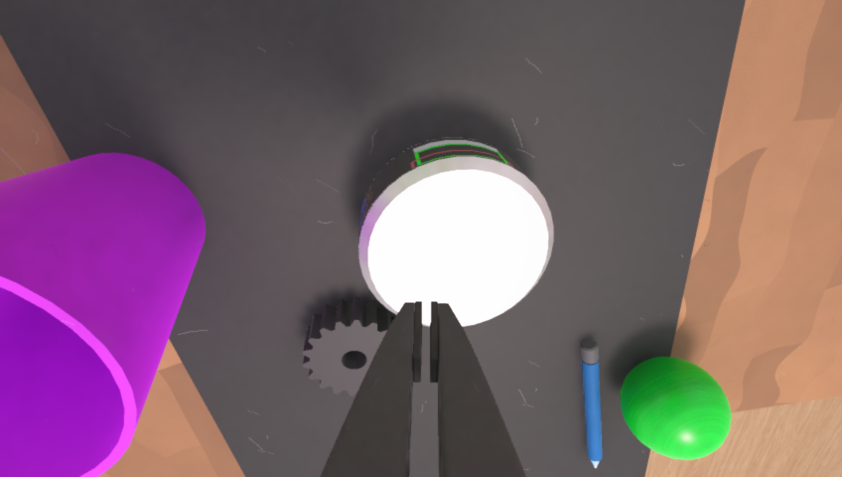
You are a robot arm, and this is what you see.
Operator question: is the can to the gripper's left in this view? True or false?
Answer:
False.
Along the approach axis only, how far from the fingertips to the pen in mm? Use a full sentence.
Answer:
Measured along the approach axis, the fingertips are short of the pen by 76 mm.
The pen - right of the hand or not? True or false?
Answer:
True.
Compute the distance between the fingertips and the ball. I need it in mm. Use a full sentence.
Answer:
The gap between the jaw tips and the ball is about 183 mm.
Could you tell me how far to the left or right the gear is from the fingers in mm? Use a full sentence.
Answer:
Laterally, the gear lies away from the gripper tips by 43 mm to the left.
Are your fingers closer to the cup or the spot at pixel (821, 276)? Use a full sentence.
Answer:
Weighing the cup against the spot at pixel (821, 276), the one closer to the hand is the cup.
